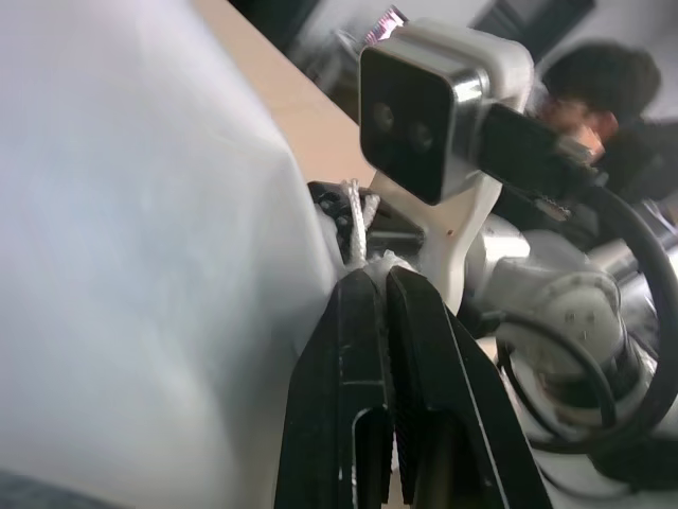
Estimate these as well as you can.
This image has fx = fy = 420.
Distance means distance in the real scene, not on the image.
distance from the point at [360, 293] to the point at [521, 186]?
5 cm.
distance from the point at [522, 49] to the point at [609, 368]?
18 cm.
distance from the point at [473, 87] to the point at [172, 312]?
8 cm.
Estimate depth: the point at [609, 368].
21 cm.
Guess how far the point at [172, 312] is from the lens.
8 cm.
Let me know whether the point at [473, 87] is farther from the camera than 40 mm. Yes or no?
Yes.
